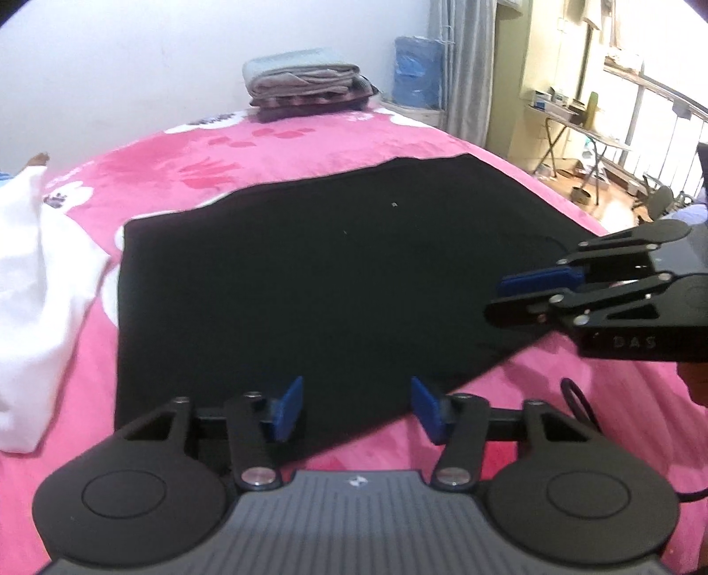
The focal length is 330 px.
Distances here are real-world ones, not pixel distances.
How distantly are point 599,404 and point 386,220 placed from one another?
0.23 meters

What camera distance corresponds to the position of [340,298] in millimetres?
226

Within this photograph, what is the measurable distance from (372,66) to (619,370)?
176.2cm

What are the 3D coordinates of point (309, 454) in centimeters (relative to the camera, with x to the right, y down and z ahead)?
(-2.3, 7.7, 15.2)

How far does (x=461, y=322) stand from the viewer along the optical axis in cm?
21.5

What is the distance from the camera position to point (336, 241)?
10.74 inches

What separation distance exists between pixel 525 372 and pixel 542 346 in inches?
1.18

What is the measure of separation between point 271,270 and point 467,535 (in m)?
0.23

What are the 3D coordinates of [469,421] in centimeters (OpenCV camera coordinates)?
(3.2, 3.4, 8.4)

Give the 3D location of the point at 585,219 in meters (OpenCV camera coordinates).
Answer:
(0.292, -0.104, 0.338)

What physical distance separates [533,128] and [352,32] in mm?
1196

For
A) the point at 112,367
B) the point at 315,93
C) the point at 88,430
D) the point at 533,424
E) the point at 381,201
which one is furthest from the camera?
the point at 315,93

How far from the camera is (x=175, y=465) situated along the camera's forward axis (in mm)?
56

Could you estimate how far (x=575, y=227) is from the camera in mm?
313

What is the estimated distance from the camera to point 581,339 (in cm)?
12.9

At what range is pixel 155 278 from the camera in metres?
0.23

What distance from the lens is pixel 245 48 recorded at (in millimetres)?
1120

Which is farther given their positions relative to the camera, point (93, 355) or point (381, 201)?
point (381, 201)

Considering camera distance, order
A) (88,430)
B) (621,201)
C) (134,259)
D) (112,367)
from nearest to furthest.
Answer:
(88,430)
(112,367)
(134,259)
(621,201)

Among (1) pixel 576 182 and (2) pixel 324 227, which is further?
(1) pixel 576 182

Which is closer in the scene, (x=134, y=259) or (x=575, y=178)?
(x=134, y=259)

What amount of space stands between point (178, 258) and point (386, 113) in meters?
0.60

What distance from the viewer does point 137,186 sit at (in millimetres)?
390
